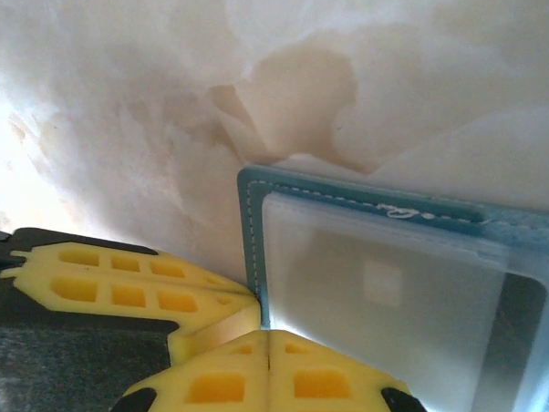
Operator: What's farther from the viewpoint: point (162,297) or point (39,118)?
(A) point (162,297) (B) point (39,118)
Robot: B
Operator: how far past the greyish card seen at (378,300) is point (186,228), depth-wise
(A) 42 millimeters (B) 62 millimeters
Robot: A
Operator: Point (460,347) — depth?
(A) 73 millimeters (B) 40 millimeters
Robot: A
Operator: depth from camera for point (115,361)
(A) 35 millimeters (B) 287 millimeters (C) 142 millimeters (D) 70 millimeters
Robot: D
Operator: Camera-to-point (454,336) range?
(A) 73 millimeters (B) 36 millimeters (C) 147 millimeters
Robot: A
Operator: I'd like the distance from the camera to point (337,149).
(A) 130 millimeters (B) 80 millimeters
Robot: B
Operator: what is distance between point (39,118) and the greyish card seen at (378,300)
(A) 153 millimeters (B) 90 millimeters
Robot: A
